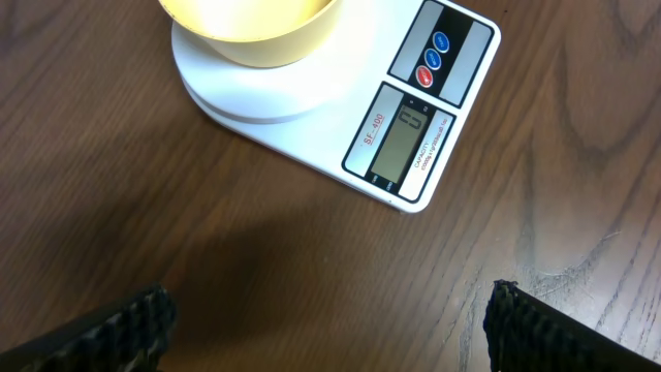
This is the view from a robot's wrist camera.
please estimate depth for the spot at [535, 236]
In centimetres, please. About 21.9 cm.
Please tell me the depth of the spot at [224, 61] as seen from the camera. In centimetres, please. About 22.0 cm.
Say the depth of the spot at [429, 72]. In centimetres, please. About 23.0 cm.
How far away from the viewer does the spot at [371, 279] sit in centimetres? About 22.2 cm.
